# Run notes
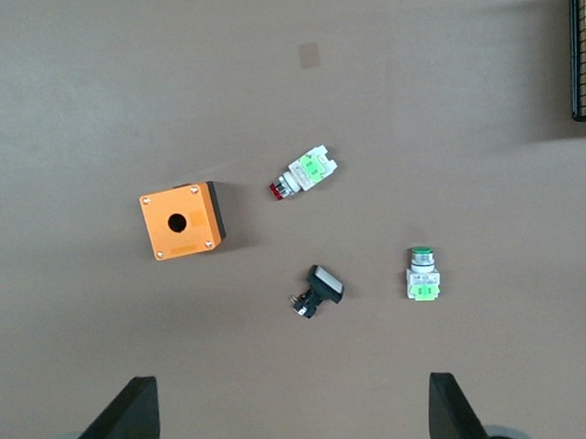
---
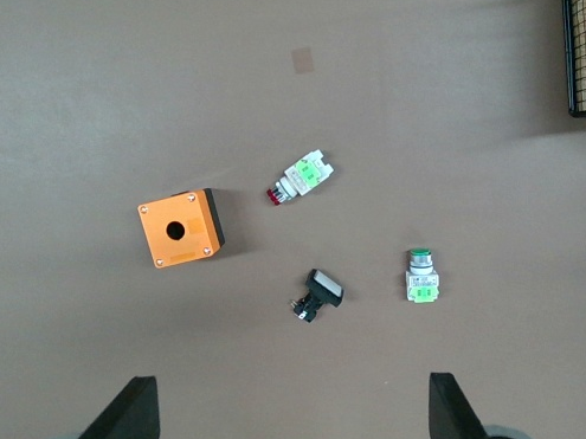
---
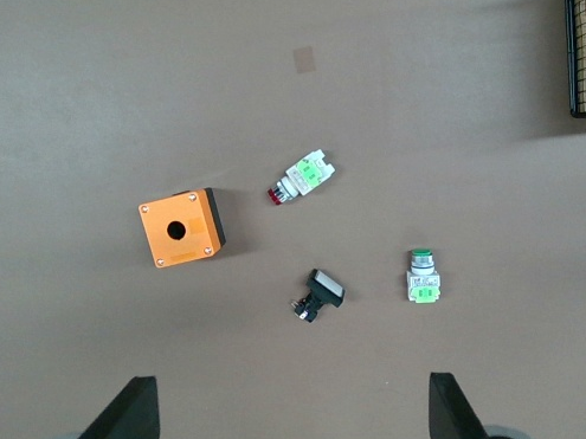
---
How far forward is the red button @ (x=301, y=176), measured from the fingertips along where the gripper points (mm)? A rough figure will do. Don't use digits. Three hundred ninety-five millimetres
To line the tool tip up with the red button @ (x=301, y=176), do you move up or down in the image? Up
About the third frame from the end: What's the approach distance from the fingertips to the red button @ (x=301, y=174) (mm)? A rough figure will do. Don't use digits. Three hundred ninety-four millimetres
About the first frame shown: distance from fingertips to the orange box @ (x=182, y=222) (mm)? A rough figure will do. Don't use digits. Four hundred five millimetres
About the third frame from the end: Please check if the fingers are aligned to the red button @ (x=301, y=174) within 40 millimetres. No
